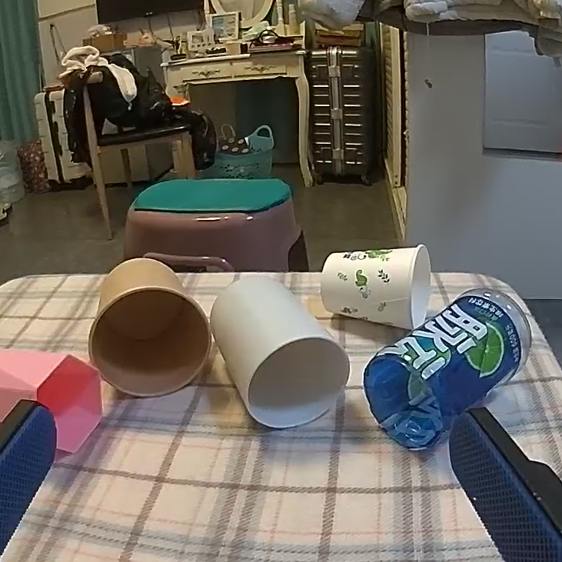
Which direction, right or left, would you tug the pink box at (1, 379) to get it farther from the middle of the image? Left
Which way should the wrist shift in the image, left or right, to go from hovering above the white cup at (287, 369) to hovering above the brown paper cup at (150, 337)? Left
Cutting the print down the middle and keeping only the left piece, would you still have most of the pink box at (1, 379)? Yes
Were this image turned on its side clockwise, would the brown paper cup at (150, 337) be shown below or above the white cup at (287, 369)? Above
